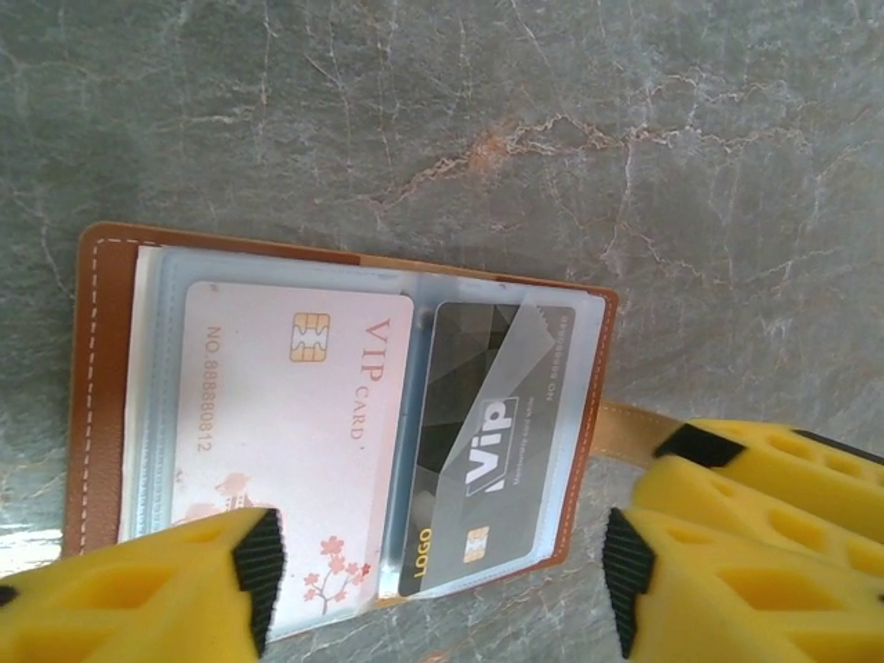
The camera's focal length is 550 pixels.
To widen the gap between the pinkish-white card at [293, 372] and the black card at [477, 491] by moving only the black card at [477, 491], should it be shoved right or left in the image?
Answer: right
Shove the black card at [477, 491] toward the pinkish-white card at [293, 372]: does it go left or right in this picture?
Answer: left
